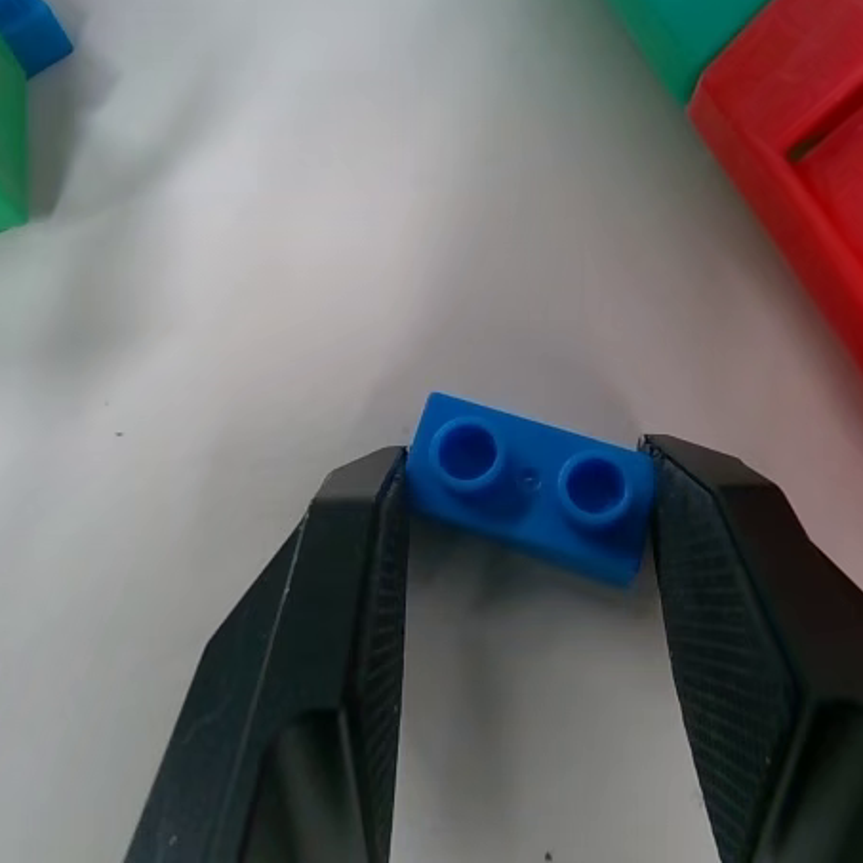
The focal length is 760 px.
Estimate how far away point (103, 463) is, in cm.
11.2
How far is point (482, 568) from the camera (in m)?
0.104
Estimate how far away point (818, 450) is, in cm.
10.6
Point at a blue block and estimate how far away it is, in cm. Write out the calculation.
Location: (566, 496)
Edge pixels: (410, 453), (645, 524)
Size in the image = √((645 - 410)² + (524 - 453)²) = 245 px
True size ≈ 3.1 cm
Depth = focal length · true size / size in the image = 760 · 3.1 / 245 = 9.6 cm
